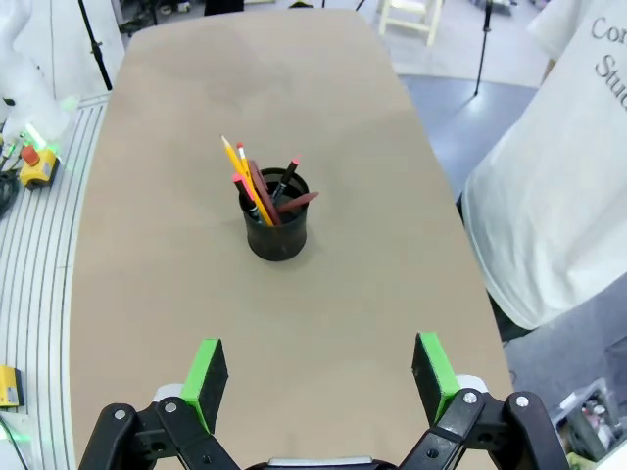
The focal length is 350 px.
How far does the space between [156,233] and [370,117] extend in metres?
0.417

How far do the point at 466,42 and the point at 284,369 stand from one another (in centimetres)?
296.5

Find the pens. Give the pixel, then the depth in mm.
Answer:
(260, 191), 416 mm

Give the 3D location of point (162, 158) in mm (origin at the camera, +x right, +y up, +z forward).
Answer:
(-253, 143, 547)

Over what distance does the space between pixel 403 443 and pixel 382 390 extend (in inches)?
2.91

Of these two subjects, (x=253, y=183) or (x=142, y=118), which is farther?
(x=142, y=118)

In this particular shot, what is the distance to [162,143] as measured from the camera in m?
0.561

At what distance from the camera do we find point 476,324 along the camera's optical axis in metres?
0.451

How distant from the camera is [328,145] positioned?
0.575 metres

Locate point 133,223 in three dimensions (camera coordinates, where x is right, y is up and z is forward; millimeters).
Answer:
(-271, 31, 490)

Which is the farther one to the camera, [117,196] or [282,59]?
[282,59]

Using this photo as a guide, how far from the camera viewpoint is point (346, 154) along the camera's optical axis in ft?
1.866

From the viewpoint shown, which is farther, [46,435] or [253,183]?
[46,435]

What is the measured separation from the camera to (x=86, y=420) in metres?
0.359

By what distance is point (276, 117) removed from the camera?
59.9 cm

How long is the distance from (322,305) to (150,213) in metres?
0.290

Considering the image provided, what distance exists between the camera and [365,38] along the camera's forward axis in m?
0.744

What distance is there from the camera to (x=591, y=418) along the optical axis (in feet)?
3.280
